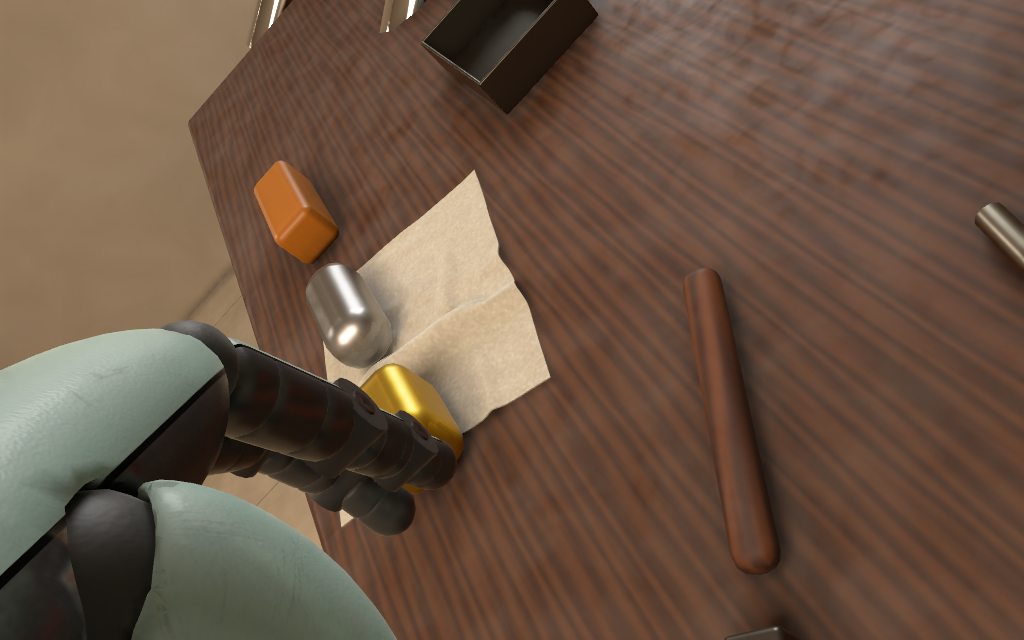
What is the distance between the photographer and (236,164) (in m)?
1.24

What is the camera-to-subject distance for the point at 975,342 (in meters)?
0.41

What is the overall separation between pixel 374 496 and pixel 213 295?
308.7 centimetres

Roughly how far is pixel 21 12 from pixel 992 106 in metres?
2.72

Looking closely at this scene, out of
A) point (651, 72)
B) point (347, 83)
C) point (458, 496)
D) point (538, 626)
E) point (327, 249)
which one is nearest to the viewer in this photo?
point (538, 626)

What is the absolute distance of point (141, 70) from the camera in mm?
2636

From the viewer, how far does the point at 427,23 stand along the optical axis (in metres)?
1.05

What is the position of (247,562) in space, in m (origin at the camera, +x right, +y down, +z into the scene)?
(-0.024, 0.022, 0.074)

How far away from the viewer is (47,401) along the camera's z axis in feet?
0.26

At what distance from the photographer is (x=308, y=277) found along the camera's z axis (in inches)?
35.55

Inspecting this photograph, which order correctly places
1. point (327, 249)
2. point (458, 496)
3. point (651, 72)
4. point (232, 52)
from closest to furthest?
point (458, 496)
point (651, 72)
point (327, 249)
point (232, 52)

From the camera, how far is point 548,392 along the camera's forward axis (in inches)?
22.89

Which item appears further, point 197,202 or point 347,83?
point 197,202

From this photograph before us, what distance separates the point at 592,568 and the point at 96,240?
9.201ft

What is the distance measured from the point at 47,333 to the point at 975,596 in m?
3.16

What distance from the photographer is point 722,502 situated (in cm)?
43.4

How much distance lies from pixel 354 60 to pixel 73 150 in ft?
6.37

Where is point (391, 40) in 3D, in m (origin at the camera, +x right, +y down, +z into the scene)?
(-0.161, -0.372, 1.101)

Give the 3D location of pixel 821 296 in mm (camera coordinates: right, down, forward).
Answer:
(180, -14, 481)

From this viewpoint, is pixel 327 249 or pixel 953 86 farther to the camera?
pixel 327 249

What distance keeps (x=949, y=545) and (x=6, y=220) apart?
299.1cm

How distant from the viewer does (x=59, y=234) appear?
277.7cm
